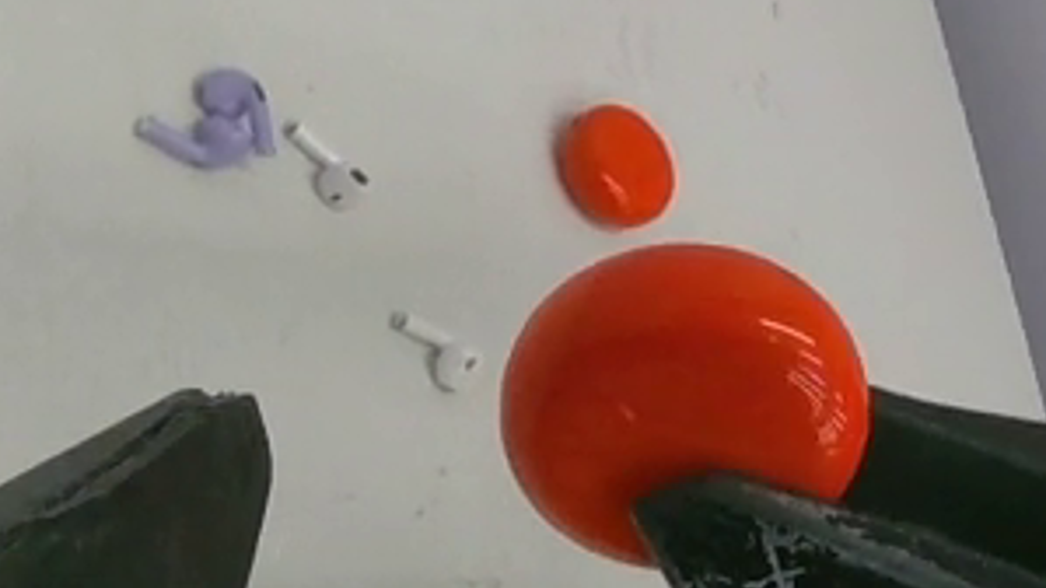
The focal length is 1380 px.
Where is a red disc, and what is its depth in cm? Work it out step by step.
Position in the image: (676, 365)
Endpoints: (510, 450), (848, 335)
Apparent span = √((848 − 510)² + (450 − 335)²) = 357 px
Real span ≈ 4.6 cm
Depth = focal length × real span ÷ apparent span = 1380 × 4.6 ÷ 357 = 17.8 cm
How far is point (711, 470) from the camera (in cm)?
17.6
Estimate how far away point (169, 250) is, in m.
0.391
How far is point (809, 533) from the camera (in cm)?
17.5
